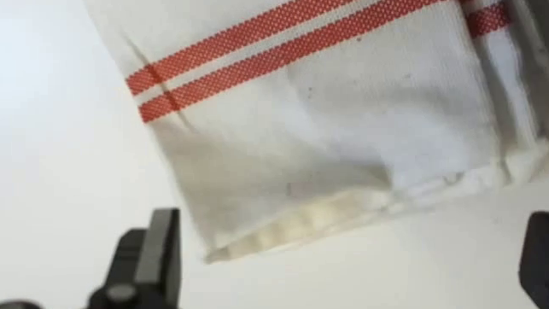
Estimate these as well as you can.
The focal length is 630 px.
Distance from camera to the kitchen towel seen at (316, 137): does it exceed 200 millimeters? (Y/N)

Y.

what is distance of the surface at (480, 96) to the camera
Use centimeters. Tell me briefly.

Seen from the camera, the surface at (480, 96) lies at a depth of 25.4 centimeters.

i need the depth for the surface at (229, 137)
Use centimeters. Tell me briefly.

From where the picture was taken, the surface at (229, 137) is about 28.7 centimeters away.

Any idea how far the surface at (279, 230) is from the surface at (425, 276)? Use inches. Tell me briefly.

Measured point to point, the surface at (279, 230) and the surface at (425, 276) are 3.3 inches apart.

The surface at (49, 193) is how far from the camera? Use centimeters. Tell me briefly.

Along the camera's viewing axis, the surface at (49, 193) is 35.2 centimeters out.

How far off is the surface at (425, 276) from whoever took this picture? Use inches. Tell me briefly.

The estimated depth of the surface at (425, 276) from the camera is 12.7 inches.

